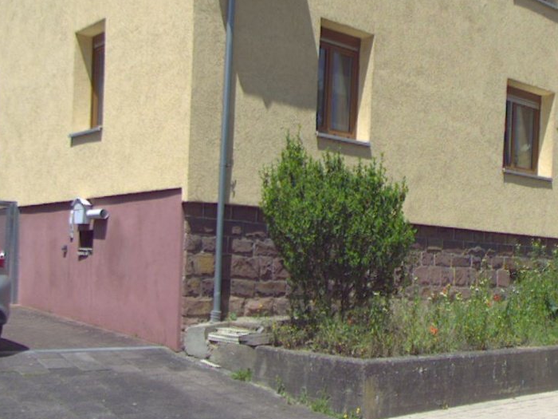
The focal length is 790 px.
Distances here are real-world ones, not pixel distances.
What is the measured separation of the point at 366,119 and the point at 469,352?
13.2ft

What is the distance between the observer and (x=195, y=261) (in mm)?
9110

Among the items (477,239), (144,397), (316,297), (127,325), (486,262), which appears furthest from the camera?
(477,239)

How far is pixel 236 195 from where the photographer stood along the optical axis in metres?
9.45

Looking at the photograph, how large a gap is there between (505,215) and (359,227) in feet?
18.0

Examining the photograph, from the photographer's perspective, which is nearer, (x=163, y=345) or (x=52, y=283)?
(x=163, y=345)

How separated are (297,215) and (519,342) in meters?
3.03

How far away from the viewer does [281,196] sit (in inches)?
318

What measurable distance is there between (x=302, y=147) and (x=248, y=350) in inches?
112

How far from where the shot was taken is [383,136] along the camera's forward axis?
1098cm

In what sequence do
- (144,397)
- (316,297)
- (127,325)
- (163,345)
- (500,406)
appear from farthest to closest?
1. (127,325)
2. (163,345)
3. (316,297)
4. (500,406)
5. (144,397)

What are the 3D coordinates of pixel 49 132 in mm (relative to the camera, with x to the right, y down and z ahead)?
(-3435, -1088, 12139)

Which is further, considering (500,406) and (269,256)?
(269,256)

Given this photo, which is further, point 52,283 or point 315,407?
point 52,283

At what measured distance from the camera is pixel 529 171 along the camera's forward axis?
510 inches

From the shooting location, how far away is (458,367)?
7.75m

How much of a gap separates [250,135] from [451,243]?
4.03 m

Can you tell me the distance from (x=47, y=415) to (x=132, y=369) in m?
1.80

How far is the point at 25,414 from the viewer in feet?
20.4

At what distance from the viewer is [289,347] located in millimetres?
8002

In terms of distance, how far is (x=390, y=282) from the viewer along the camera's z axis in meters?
9.51

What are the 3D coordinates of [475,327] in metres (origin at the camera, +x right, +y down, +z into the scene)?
(2.13, 1.23, 8.44)

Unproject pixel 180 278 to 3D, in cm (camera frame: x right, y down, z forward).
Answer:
(-113, 76, 911)
